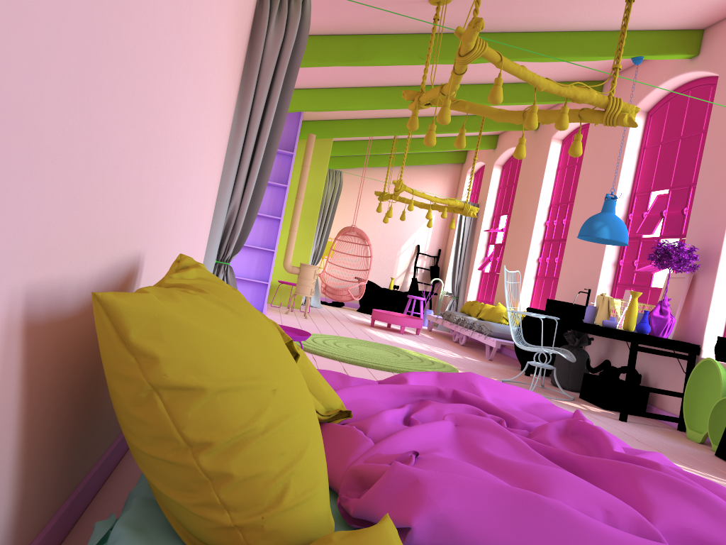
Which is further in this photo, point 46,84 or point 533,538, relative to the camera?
point 533,538

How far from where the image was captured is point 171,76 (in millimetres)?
2040

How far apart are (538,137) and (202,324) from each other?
10.3 metres

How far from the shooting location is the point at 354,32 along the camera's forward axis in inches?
241

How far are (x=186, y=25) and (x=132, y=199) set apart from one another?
27.3 inches

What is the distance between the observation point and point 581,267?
838 centimetres

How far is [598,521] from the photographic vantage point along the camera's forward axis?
64.7 inches

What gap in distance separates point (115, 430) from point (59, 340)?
971 millimetres

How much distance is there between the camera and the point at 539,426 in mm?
2428

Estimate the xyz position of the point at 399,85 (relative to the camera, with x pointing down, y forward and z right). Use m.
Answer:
(-2.56, 8.28, 0.48)

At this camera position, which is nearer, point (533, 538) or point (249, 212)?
point (533, 538)

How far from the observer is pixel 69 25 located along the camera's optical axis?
110 centimetres

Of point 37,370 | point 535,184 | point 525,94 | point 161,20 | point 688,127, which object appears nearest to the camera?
point 37,370

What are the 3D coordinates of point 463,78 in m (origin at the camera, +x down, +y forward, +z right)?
(-2.60, 8.13, 1.30)

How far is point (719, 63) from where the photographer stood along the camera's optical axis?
6.37m

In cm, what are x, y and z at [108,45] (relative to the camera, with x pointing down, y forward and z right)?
(-50, 133, -54)

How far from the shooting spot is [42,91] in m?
1.04

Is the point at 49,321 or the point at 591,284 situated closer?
the point at 49,321

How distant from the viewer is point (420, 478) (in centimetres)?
155

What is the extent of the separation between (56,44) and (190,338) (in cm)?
57

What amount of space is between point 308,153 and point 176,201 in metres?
7.26

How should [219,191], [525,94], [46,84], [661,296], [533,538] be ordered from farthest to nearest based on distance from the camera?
[525,94], [661,296], [219,191], [533,538], [46,84]

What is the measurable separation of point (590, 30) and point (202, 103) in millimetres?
5160
